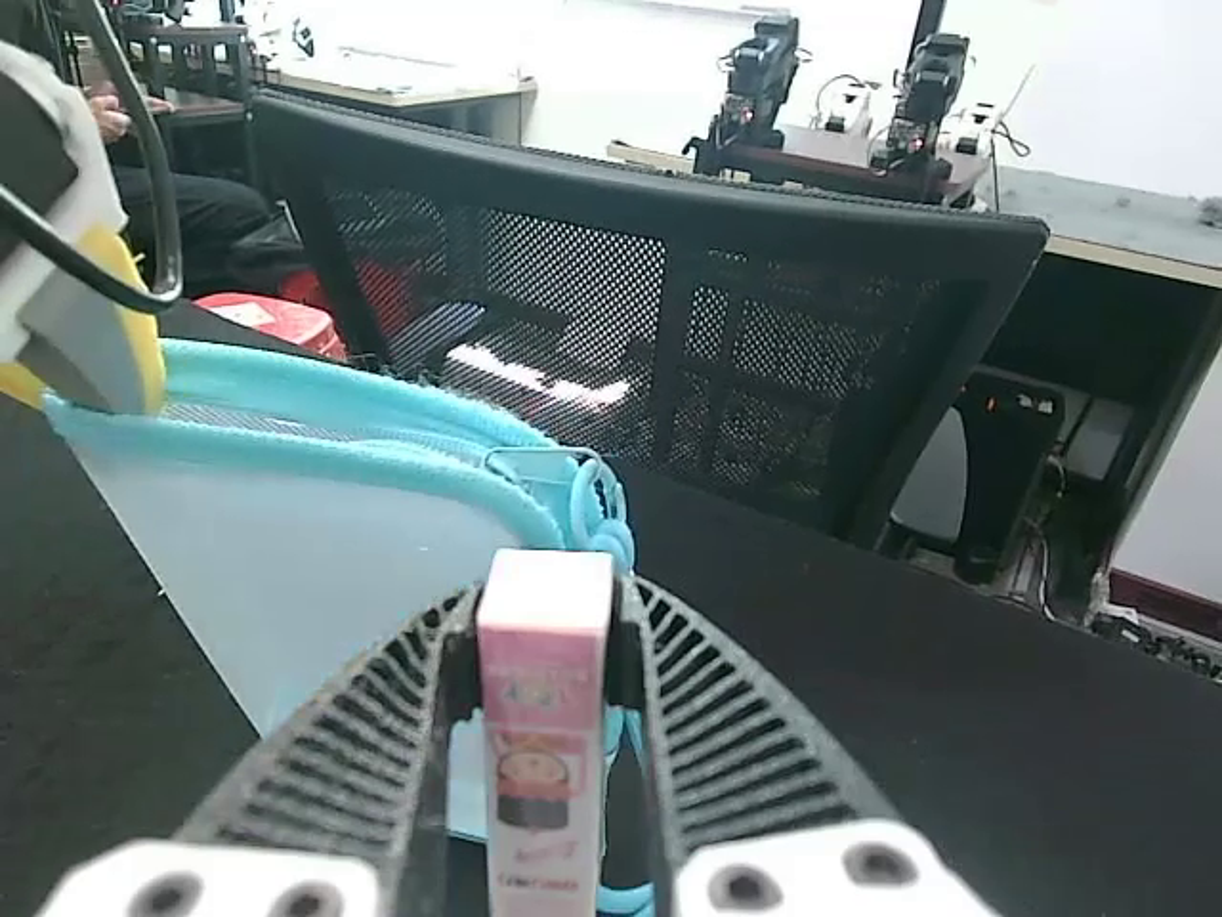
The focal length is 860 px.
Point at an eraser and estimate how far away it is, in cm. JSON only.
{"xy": [545, 717], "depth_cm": 12.7}
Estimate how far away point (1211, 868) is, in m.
0.32
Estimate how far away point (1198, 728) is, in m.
0.38
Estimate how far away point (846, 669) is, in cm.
39.9
